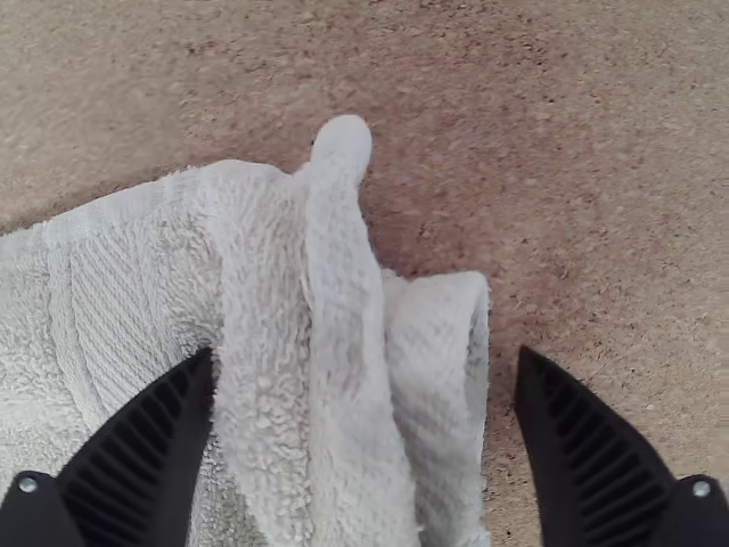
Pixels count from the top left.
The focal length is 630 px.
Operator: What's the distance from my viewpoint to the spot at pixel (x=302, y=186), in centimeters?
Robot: 11.7 cm
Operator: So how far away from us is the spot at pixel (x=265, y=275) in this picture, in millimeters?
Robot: 116 mm
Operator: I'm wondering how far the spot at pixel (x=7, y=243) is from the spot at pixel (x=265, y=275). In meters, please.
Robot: 0.070 m
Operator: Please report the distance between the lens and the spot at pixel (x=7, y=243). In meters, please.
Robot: 0.127 m
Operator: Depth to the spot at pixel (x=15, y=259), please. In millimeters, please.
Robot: 126 mm
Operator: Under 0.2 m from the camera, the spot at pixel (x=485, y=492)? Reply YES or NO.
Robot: YES
